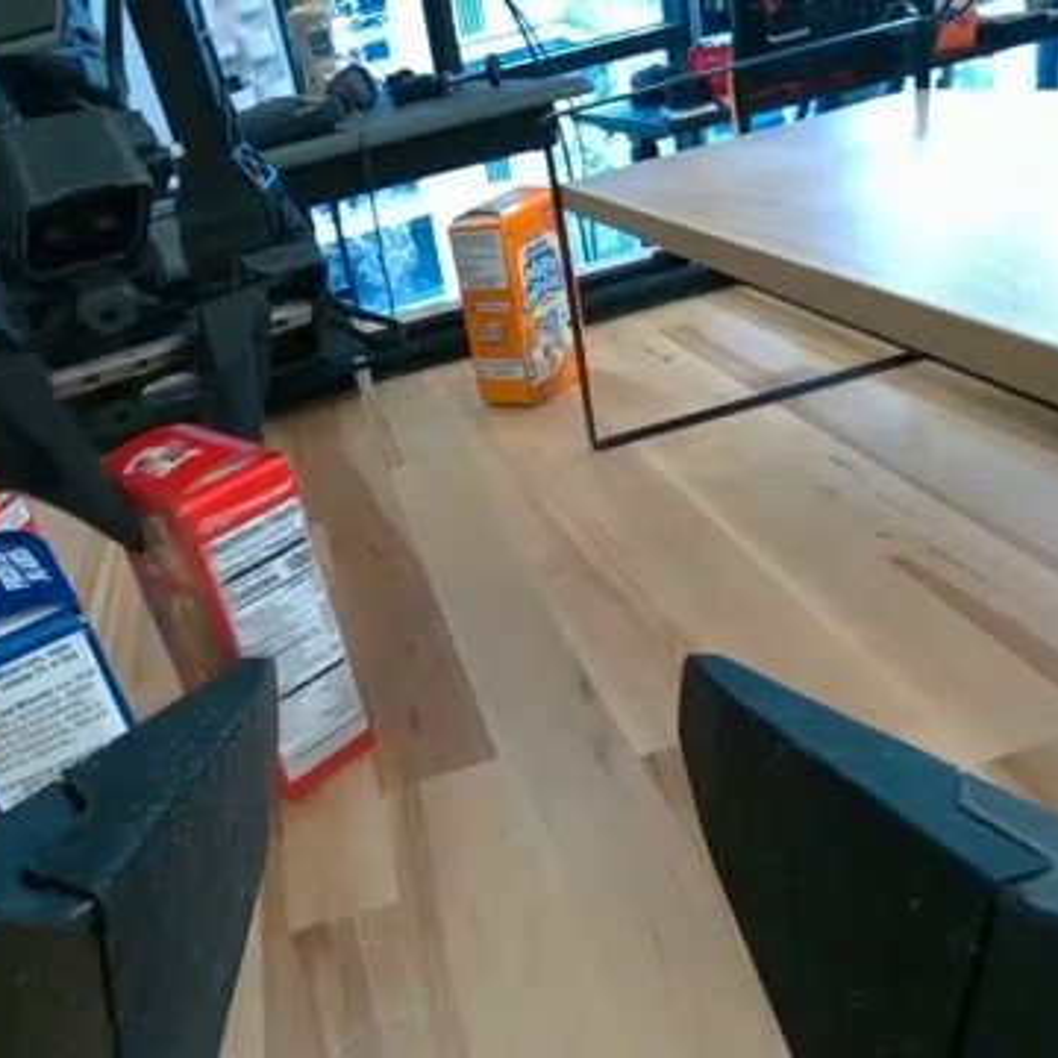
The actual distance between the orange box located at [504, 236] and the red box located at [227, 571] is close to 0.36 m.
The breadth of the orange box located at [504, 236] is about 0.07 m.
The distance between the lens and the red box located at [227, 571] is 0.29 m.
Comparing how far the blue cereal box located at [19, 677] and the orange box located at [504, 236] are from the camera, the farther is the orange box.
